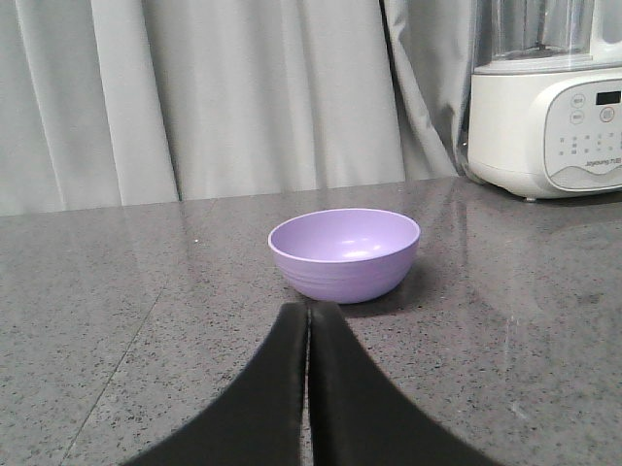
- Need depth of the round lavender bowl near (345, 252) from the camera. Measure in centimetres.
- 48.3 centimetres
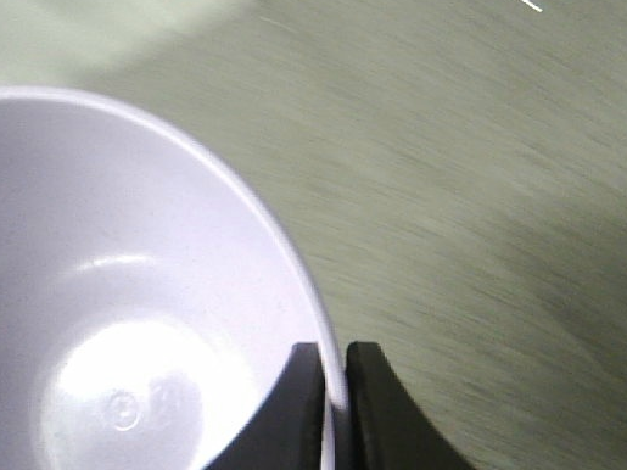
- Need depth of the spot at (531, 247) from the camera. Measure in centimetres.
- 29.3 centimetres
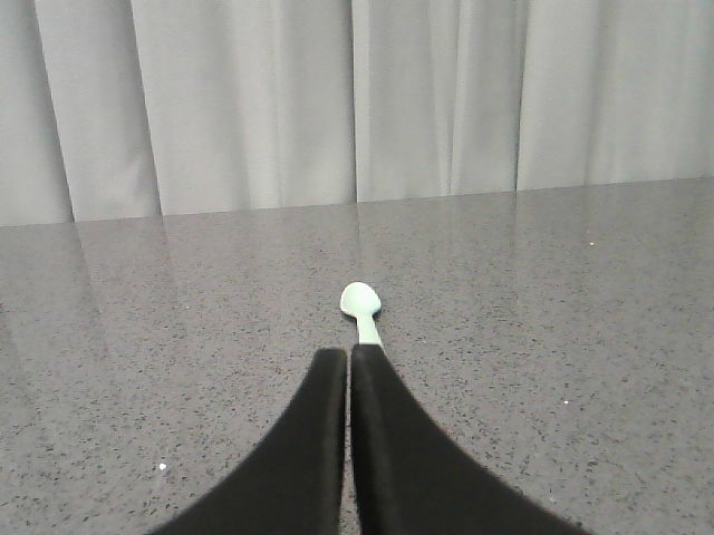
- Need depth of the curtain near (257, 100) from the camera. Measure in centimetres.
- 73.1 centimetres
